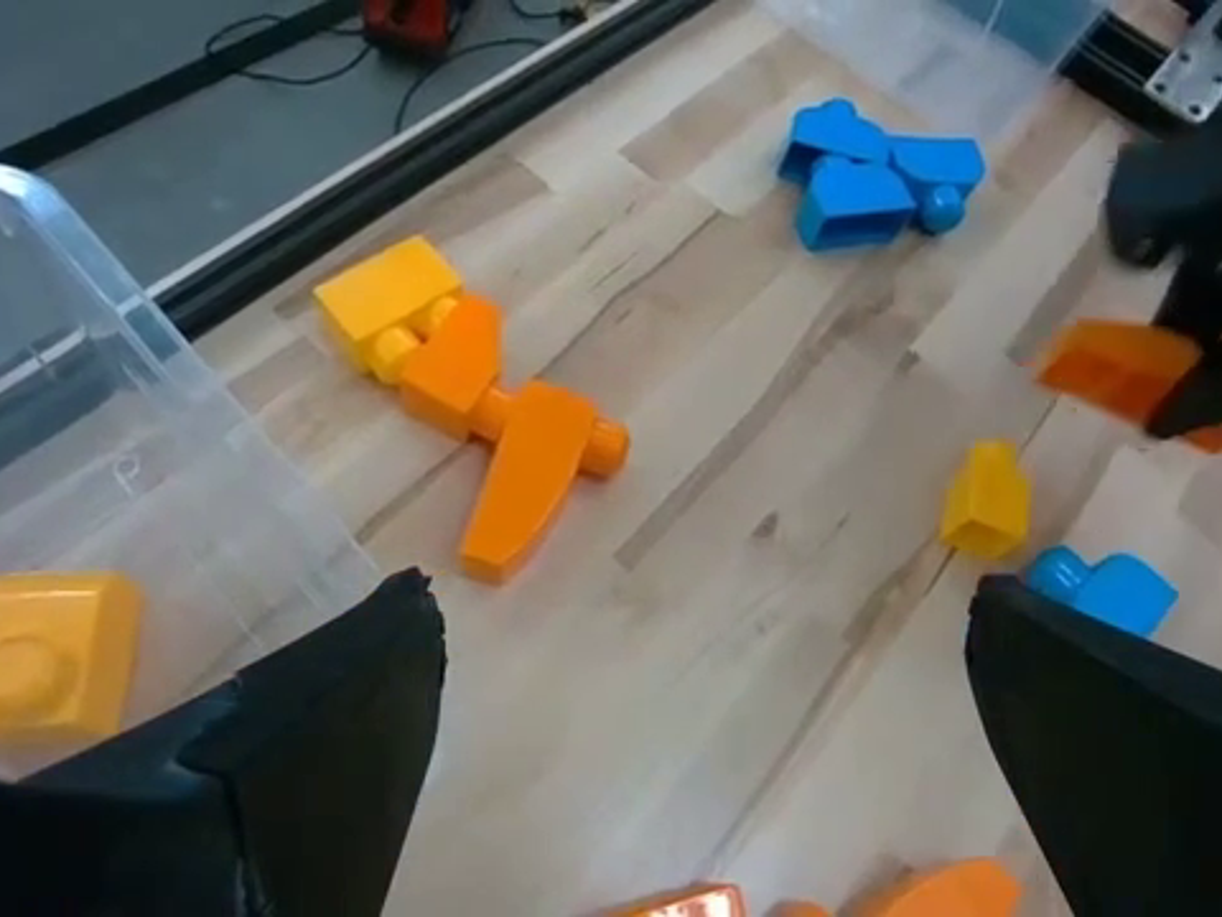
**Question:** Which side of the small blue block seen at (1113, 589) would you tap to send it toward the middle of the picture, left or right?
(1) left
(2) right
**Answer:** 2

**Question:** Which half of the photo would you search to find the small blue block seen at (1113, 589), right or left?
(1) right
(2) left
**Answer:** 1

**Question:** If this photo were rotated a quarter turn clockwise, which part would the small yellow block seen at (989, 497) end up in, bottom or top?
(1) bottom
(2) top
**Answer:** 1

